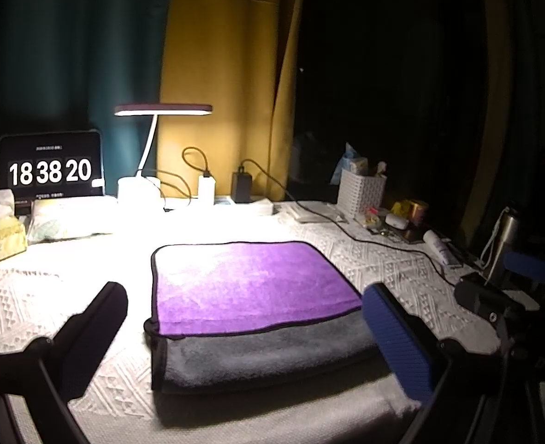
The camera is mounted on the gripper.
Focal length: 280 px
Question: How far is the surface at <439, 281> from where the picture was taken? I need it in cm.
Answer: Approx. 46.9cm.

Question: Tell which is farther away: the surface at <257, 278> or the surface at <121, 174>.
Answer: The surface at <121, 174>.

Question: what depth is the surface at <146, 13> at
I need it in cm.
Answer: Approx. 44.4cm.

